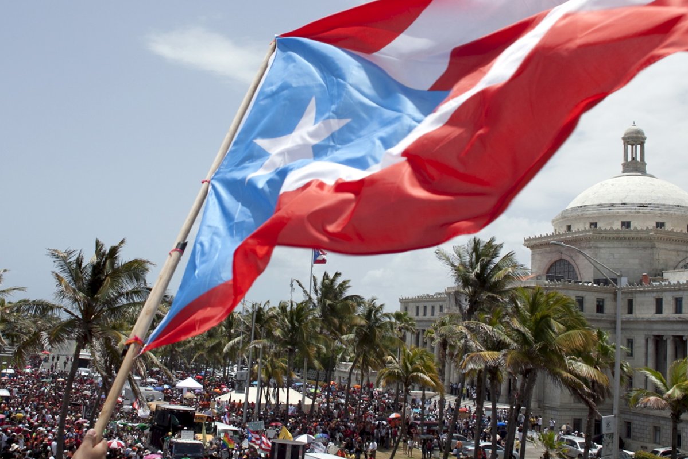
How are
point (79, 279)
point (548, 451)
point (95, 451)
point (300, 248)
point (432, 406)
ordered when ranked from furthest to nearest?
1. point (432, 406)
2. point (548, 451)
3. point (79, 279)
4. point (300, 248)
5. point (95, 451)

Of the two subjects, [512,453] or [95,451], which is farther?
[512,453]

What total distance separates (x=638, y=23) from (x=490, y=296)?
3420 cm

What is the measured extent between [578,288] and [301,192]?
7101 centimetres

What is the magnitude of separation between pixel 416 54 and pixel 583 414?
68998mm

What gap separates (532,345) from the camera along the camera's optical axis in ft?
107

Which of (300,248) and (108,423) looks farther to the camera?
(300,248)

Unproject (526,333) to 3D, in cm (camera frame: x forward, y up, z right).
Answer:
(3250, -415, 731)

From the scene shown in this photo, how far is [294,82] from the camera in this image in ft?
22.4

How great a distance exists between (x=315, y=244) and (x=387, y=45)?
1896 mm

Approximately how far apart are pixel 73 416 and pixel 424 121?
188 ft

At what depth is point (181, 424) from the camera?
4289 centimetres

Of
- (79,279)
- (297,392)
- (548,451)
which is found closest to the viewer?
(79,279)

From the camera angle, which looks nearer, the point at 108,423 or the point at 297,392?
the point at 108,423

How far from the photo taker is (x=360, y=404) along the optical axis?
63352 millimetres

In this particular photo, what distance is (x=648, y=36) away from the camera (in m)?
4.81

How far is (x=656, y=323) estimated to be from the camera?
67827mm

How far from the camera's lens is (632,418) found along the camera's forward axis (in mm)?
62075

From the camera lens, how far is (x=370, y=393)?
66.0m

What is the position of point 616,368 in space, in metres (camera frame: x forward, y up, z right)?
(25.13, -4.30, 8.45)

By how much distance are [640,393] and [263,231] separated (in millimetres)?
26602

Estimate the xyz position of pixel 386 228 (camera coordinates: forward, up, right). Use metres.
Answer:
(5.54, 0.01, 0.29)

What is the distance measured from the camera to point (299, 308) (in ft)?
188
